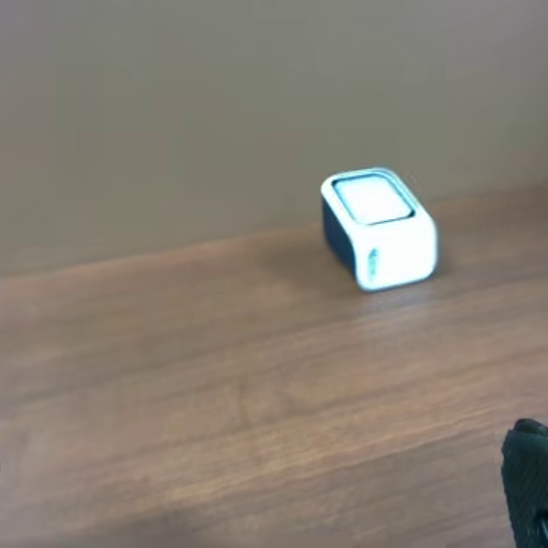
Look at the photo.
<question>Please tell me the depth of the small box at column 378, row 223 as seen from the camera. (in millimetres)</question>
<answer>Maybe 491 mm.</answer>
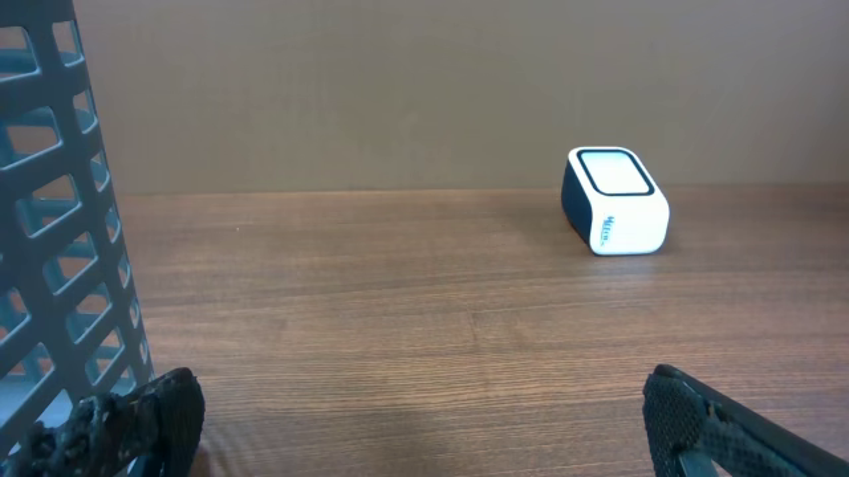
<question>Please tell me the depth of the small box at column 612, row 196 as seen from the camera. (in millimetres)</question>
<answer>Maybe 462 mm.</answer>
